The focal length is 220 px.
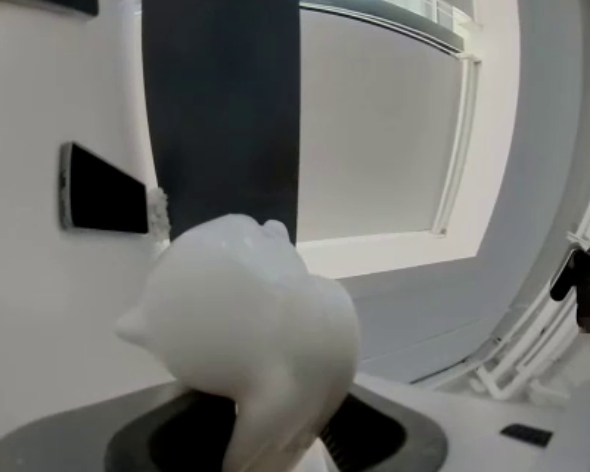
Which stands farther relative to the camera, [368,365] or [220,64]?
[368,365]

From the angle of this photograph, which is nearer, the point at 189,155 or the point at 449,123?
the point at 189,155

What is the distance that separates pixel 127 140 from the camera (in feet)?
0.798

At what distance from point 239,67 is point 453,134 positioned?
2.705 ft

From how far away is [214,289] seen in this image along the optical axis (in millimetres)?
58

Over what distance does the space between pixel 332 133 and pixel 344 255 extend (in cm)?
37.4

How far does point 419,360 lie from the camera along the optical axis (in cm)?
111.2

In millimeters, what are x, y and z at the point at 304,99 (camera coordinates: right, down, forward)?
(31, -374, 574)

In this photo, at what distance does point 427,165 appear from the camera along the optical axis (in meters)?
0.767

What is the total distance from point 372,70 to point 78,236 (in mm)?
773

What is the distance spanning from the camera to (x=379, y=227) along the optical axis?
0.833m

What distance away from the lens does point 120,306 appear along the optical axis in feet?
0.602

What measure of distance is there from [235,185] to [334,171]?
1.360ft

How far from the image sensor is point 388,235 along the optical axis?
2.819ft

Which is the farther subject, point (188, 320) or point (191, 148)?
point (191, 148)

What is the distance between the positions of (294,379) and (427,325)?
112.4 cm

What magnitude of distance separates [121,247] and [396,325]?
0.942 metres

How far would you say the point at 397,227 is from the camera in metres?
0.857

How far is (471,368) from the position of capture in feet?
4.560

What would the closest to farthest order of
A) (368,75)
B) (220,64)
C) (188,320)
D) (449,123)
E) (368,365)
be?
(188,320)
(220,64)
(368,75)
(449,123)
(368,365)

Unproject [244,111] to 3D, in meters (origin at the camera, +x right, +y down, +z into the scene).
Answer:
(-0.073, -0.190, 0.314)

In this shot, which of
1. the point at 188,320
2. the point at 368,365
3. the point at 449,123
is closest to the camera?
the point at 188,320

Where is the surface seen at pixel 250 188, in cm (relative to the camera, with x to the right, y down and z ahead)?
(-7.3, -8.0, 36.2)
